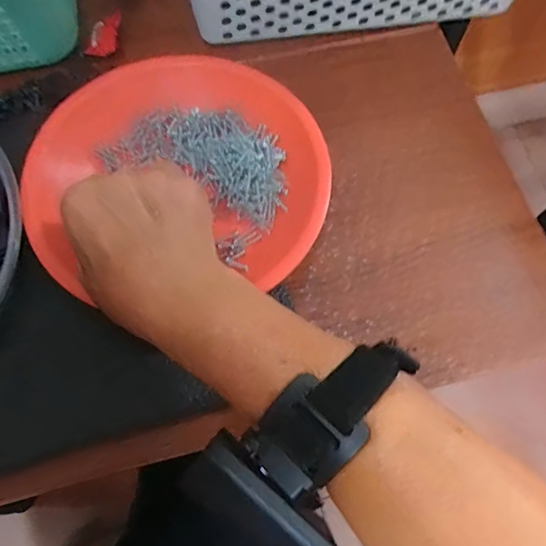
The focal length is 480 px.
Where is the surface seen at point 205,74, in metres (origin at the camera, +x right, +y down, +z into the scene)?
(-0.050, -0.147, 0.354)

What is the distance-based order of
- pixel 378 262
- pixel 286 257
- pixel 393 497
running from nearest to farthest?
1. pixel 393 497
2. pixel 286 257
3. pixel 378 262

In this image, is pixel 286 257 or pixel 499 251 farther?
pixel 499 251

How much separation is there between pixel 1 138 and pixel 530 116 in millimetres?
1036

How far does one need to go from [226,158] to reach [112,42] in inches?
6.92

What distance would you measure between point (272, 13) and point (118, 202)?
235mm

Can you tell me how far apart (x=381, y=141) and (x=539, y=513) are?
0.929 feet

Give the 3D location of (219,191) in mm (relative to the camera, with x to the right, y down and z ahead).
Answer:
(-37, -56, 330)

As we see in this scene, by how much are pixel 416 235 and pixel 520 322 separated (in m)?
0.09

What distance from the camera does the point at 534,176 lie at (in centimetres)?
93.6

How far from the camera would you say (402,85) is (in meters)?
0.40

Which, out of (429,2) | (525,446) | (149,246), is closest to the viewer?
(149,246)

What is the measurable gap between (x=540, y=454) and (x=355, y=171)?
2.608 feet

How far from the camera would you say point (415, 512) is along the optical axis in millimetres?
168

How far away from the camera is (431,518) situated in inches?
6.50

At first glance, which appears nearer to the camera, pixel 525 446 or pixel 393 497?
pixel 393 497

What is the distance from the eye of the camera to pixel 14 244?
28.7 cm

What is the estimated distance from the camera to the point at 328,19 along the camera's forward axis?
391mm

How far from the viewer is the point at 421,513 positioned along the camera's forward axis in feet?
0.55

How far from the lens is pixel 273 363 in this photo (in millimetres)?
196

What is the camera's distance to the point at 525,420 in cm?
90.9

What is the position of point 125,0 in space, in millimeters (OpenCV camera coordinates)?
(-128, -237, 416)
